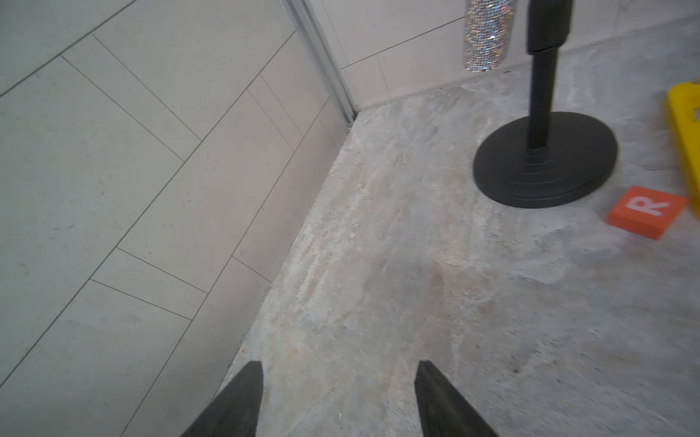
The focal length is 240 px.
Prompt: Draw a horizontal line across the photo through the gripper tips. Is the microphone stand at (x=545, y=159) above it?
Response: Yes.

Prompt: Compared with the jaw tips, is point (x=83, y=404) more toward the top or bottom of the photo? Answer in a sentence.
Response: Point (x=83, y=404) is nearer the bottom of the photo than the jaw tips.

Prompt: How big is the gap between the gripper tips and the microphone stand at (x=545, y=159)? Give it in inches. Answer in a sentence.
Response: The distance separating the microphone stand at (x=545, y=159) from the fingertips is 11.1 inches.

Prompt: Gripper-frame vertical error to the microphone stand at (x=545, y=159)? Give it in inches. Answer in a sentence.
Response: The gripper's vertical error to the microphone stand at (x=545, y=159), expressed in its own frame, is 1.4 inches up.

